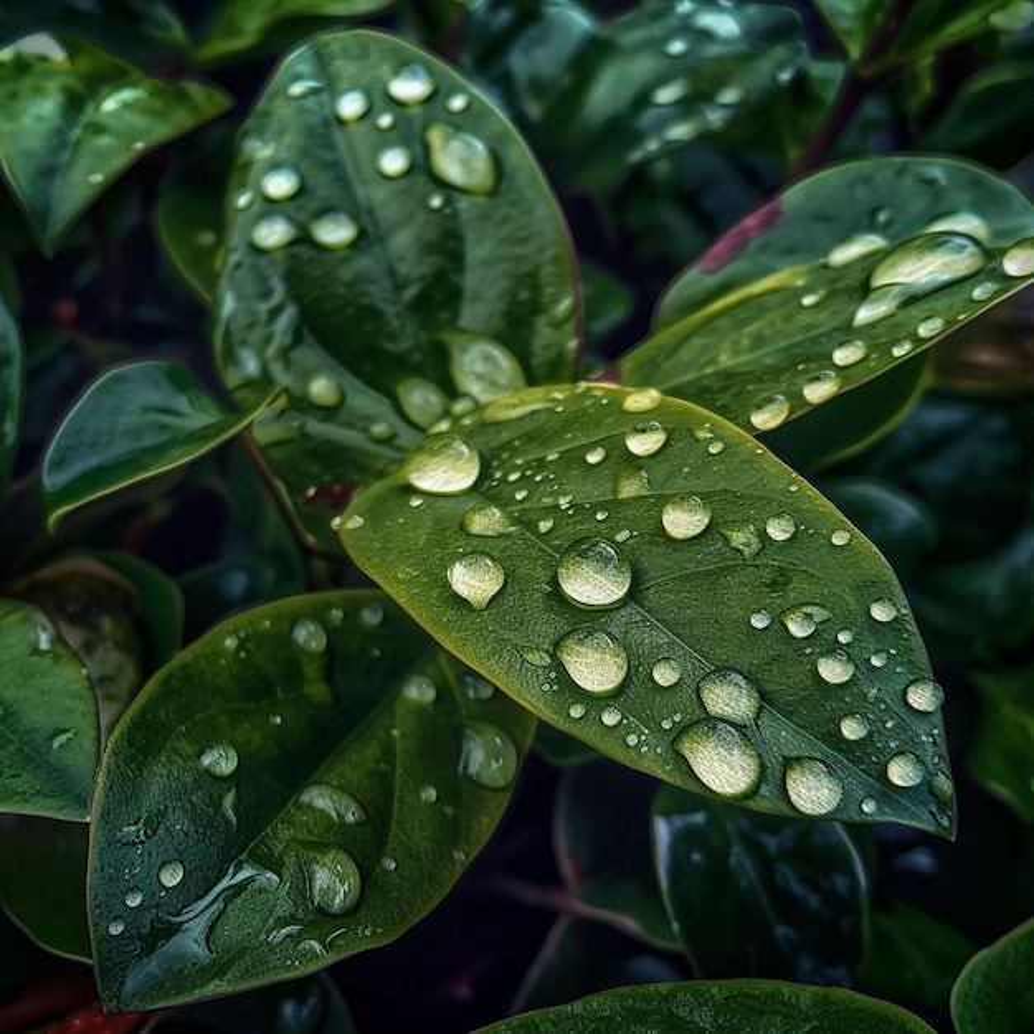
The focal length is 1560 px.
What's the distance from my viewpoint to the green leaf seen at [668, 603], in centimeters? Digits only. 13.0
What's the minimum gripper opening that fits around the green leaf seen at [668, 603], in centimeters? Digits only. 2.9
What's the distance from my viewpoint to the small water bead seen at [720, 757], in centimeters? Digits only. 12.3
